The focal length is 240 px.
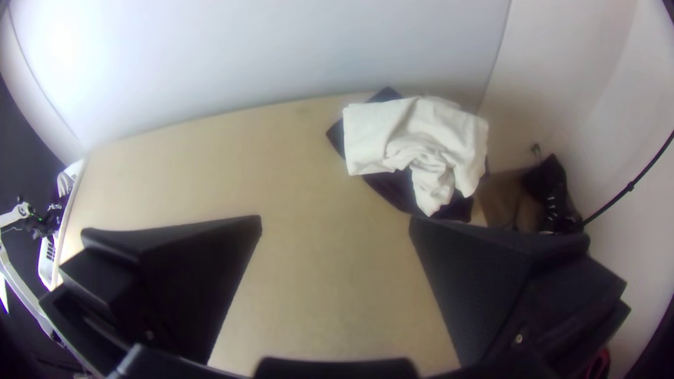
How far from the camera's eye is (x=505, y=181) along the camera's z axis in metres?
1.252

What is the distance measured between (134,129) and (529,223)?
2.054 metres

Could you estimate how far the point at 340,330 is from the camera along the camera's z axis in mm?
283

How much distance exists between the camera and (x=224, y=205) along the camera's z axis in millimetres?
416

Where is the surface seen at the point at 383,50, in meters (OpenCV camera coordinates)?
(0.123, -0.296, 0.588)

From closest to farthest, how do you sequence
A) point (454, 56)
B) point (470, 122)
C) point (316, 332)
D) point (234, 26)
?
point (316, 332)
point (470, 122)
point (234, 26)
point (454, 56)

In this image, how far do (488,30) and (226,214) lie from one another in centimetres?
81.4

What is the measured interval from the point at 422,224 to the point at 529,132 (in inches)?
48.28

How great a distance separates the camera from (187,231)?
61 mm

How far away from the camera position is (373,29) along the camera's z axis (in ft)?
1.763

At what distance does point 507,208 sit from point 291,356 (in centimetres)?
140.6

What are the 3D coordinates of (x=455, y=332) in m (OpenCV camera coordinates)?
(0.043, 0.063, 0.064)

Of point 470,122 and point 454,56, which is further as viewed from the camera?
point 454,56

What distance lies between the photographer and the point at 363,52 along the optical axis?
593mm

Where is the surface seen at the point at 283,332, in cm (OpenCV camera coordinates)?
(-7.9, 25.2, 28.3)

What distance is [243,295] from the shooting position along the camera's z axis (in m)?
0.318

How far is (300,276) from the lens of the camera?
335 millimetres

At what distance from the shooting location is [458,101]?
0.749m

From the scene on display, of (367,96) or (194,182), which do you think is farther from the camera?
(367,96)

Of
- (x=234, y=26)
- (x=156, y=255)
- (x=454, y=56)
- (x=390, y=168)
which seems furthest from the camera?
(x=454, y=56)

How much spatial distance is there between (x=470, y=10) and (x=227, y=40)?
64.7cm

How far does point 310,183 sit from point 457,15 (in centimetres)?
56.9

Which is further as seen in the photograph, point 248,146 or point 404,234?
point 248,146
